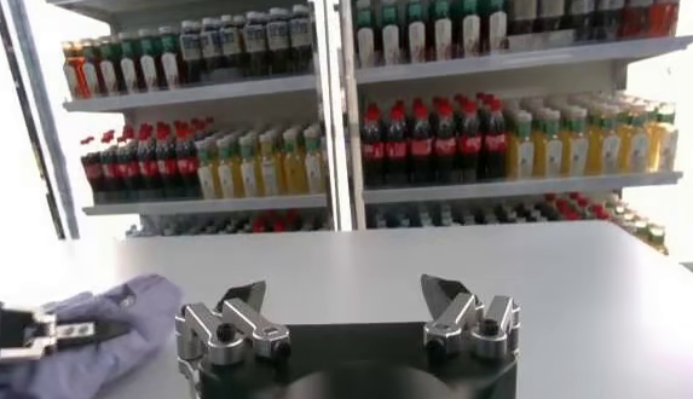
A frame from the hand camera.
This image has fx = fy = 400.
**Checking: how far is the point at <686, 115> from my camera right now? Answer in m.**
Around 1.36 meters.

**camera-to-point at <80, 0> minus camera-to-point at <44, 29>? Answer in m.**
Close to -0.62 meters.

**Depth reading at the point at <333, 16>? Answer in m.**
It's about 1.06 meters away.

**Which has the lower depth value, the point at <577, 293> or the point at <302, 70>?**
Going with the point at <577, 293>.

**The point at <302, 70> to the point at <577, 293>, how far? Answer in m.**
Just about 1.00 meters.

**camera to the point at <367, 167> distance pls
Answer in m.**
I'd say 1.23 meters.

